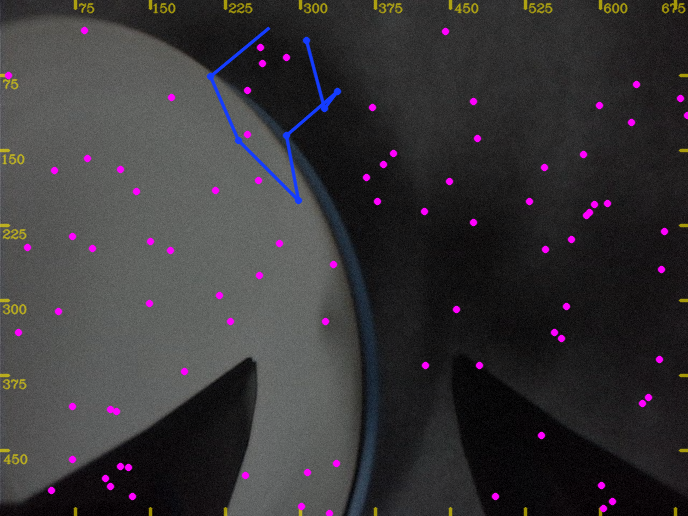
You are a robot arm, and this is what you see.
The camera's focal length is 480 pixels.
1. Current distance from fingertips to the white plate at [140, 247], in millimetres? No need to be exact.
91 millimetres.
